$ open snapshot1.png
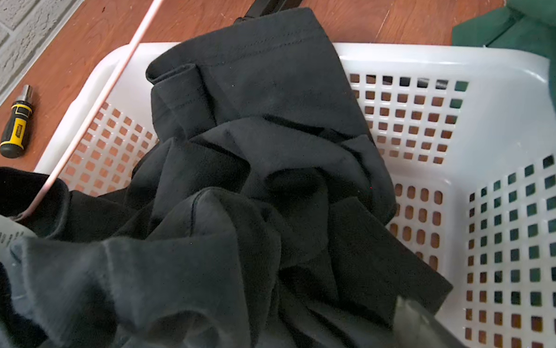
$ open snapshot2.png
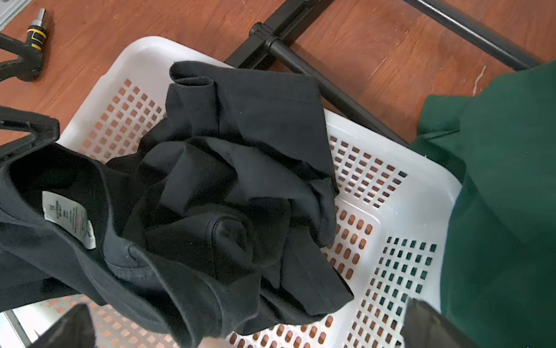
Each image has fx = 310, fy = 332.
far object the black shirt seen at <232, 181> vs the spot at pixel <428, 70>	the spot at pixel <428, 70>
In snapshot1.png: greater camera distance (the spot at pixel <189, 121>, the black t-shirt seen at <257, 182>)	the spot at pixel <189, 121>
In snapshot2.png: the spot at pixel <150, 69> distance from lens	32.6 cm
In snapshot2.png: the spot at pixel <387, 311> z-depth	27.8 cm
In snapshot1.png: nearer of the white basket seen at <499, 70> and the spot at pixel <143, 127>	the white basket seen at <499, 70>
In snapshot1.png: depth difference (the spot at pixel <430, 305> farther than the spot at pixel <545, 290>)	3.6 cm
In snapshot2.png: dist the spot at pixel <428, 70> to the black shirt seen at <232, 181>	27.3 cm
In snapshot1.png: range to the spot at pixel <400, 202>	25.8 cm
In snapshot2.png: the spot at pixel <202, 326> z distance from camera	16.1 cm
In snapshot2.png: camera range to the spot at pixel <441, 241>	25.2 cm
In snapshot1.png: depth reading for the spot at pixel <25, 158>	41.0 cm
